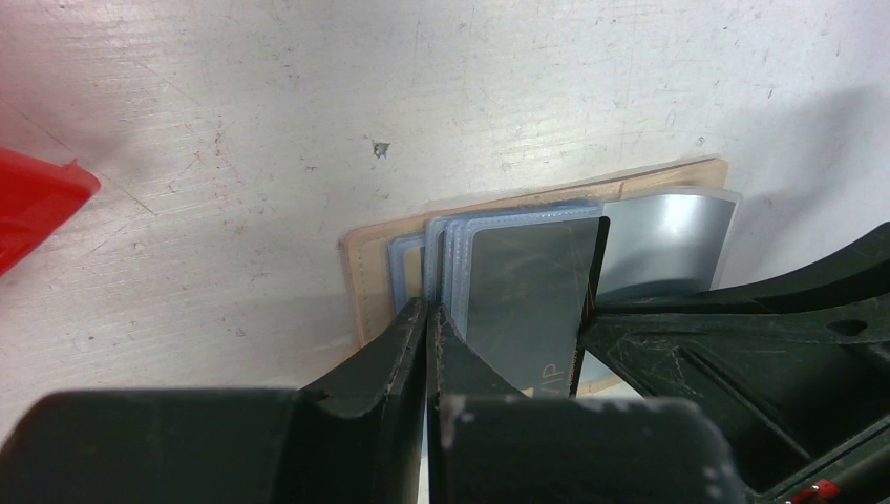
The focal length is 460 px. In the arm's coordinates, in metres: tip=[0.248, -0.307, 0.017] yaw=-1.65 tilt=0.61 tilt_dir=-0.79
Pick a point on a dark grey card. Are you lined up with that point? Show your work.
Dark grey card: at (529, 263)
Going straight down, the gripper lands at: (417, 296)
Offset right in the picture ≈ 0.038 m
Offset up in the picture ≈ 0.009 m
Picture right, in the arm's axes = (cos(yaw), sin(yaw)) = (cos(-1.65), sin(-1.65)) = (-0.079, -0.997)
Picture up, in the arm's axes = (-sin(yaw), cos(yaw)) = (0.997, -0.079)
Move = offset right × picture right + offset up × picture up = 0.038 × (-0.079, -0.997) + 0.009 × (0.997, -0.079) = (0.006, -0.039) m
New position = tip + move = (0.248, -0.307) + (0.006, -0.039) = (0.254, -0.346) m
Distance to move = √(0.006² + (-0.039)²) = 0.039 m
Lined up (within 0.02 m)? 0.039 ≥ 0.02, so no
